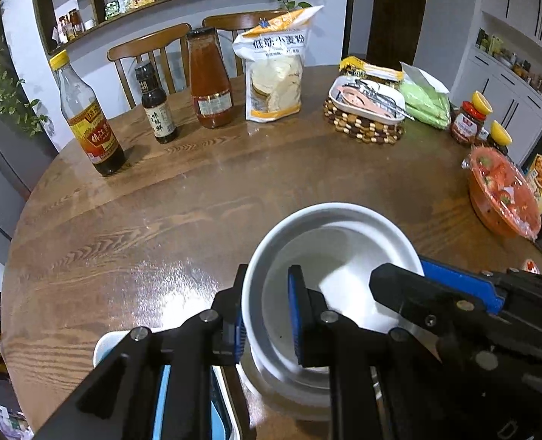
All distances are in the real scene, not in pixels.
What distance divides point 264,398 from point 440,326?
7.44 inches

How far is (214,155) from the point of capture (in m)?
0.353

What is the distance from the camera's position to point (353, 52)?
8.596 feet

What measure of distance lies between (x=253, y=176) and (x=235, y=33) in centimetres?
104.8

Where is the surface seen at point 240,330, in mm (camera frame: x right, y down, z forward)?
(-11, 40, 78)

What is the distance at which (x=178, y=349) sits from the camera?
0.062 metres

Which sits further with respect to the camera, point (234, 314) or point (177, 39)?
point (177, 39)

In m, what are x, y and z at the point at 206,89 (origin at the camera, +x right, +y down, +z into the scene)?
(-0.106, -0.211, 0.325)

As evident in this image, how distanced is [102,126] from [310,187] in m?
0.347

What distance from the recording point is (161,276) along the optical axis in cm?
24.5

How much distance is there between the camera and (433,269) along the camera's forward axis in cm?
9.1

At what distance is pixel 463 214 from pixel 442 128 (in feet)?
0.775

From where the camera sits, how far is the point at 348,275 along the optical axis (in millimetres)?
131

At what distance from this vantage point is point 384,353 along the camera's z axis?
0.062 meters

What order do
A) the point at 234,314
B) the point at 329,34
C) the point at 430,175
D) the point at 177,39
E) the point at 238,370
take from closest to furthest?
the point at 234,314, the point at 238,370, the point at 430,175, the point at 177,39, the point at 329,34

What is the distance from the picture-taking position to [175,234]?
275 mm

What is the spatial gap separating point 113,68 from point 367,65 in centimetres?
129.3

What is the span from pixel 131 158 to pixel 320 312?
428 millimetres

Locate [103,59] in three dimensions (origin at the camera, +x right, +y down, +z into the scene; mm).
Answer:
(-945, -881, 796)

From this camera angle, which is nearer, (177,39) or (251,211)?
(251,211)

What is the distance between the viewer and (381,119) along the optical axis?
13.24 inches

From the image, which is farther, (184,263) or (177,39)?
(177,39)

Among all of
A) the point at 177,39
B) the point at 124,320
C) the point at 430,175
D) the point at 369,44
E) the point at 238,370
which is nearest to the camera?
the point at 238,370
